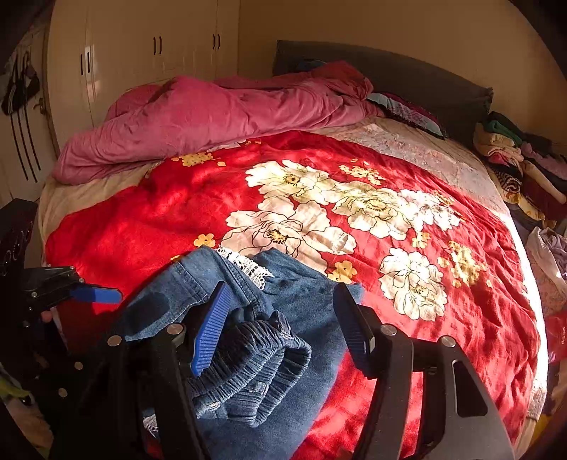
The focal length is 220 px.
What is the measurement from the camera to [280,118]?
631mm

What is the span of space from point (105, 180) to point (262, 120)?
0.488 metres

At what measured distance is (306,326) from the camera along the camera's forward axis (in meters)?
0.184

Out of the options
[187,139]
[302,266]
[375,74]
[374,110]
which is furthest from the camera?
[375,74]

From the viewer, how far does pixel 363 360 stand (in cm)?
7.0

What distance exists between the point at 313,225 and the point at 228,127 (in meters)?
0.397

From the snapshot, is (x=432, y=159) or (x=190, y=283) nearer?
(x=190, y=283)

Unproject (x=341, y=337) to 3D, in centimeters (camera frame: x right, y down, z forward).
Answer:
(5.4, 9.3, 17.2)

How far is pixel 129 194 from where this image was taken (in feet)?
1.183

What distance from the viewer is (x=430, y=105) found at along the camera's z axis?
48.79 inches

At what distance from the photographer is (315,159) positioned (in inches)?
18.61

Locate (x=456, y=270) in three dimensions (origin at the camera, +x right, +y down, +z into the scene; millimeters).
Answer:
(269, 58, 249)

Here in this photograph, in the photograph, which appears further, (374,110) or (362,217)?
(374,110)

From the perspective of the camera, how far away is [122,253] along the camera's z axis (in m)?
0.244

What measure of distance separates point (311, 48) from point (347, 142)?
181.0 cm

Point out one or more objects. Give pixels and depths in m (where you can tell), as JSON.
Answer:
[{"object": "bed", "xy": [496, 318]}, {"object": "red floral blanket", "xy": [177, 219], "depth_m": 0.306}]

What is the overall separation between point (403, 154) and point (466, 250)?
19.70 inches

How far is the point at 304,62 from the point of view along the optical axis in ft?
5.179
